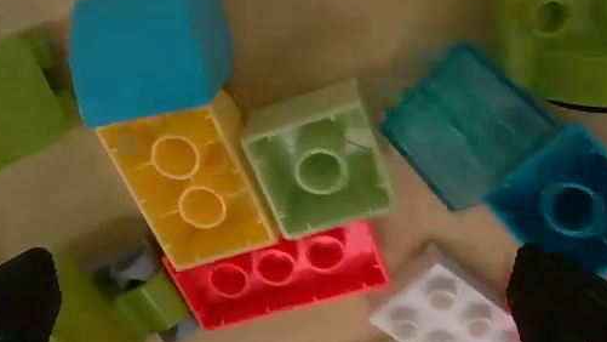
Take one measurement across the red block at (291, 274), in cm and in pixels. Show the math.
Physical size ≈ 6.7 cm
Endpoints: (181, 294), (381, 259)
Size in the image = √((381 - 181)² + (294 - 259)²) = 203 px
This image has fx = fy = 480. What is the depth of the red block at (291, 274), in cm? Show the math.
Depth = focal length × physical size / size in the image = 480 × 6.7 / 203 = 15.8 cm
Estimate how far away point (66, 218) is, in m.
0.167
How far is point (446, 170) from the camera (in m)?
0.126
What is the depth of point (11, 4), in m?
0.142
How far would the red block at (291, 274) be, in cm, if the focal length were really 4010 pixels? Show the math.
Depth = focal length × physical size / size in the image = 4010 × 6.7 / 203 = 132.3 cm
